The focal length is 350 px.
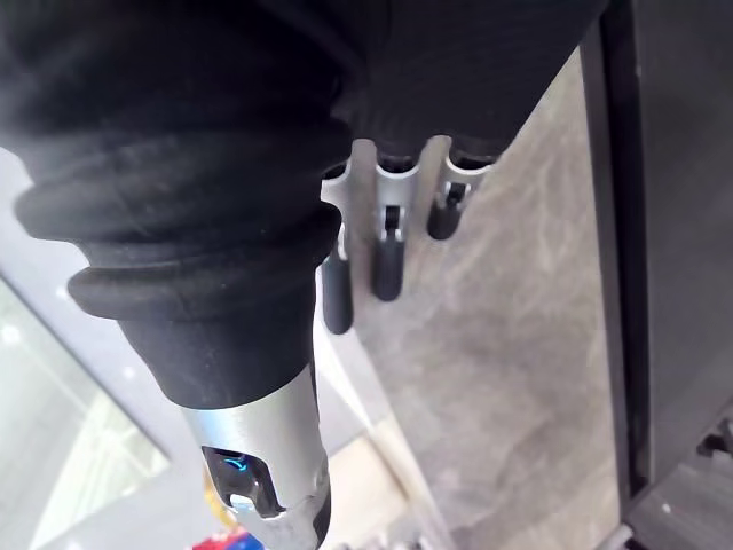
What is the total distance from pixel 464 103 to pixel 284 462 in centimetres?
9.0

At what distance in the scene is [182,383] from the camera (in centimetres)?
6.5

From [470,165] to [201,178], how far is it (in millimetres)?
93

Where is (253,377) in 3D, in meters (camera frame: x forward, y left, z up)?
(0.066, 0.020, -0.017)

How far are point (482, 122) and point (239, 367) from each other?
7.9 cm

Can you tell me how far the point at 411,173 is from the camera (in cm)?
12.6

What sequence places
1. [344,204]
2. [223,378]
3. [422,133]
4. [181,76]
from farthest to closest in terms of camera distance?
[344,204] → [422,133] → [223,378] → [181,76]

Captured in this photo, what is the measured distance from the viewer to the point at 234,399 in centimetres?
6.7

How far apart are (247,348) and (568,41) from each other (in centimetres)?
8.3

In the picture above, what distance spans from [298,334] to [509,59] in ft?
0.223

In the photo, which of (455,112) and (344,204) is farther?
(344,204)

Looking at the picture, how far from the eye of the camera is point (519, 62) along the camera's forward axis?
0.224ft

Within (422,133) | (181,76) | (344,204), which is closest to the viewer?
(181,76)

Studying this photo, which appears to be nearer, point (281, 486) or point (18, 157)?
point (18, 157)

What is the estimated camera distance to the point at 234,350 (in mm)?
62

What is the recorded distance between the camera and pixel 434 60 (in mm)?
66

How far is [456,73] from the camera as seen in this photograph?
70 millimetres

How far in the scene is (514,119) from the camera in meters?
0.086

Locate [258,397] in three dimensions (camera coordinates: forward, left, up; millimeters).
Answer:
(68, 19, -21)

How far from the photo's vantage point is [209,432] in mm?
71

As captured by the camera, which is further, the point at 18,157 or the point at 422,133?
the point at 422,133

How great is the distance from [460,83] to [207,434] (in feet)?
0.294

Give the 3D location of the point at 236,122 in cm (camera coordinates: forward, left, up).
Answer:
(4.7, 1.6, 2.2)
